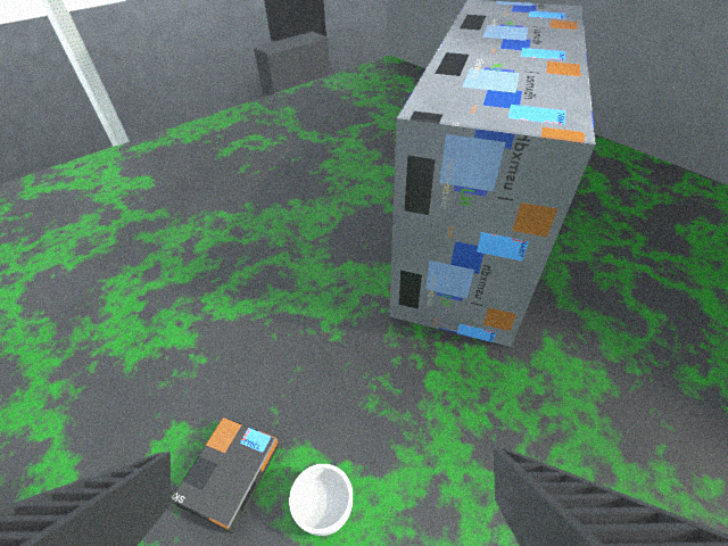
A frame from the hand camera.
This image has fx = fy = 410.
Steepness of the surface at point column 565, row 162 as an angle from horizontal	90°
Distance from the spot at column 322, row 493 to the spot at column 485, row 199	19.6 centimeters
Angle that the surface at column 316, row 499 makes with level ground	0°
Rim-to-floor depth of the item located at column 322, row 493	1.3 centimeters
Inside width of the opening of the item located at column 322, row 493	3.1 centimeters
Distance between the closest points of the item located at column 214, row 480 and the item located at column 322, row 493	2.5 centimeters
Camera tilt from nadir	44°
